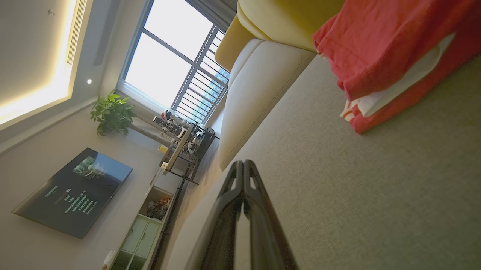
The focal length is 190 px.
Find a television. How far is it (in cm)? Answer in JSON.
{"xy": [75, 191], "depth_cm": 227.3}
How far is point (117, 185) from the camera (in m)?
2.632
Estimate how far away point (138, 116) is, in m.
4.053
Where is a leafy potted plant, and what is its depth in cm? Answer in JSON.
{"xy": [112, 116], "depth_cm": 321.7}
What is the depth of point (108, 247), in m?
2.123
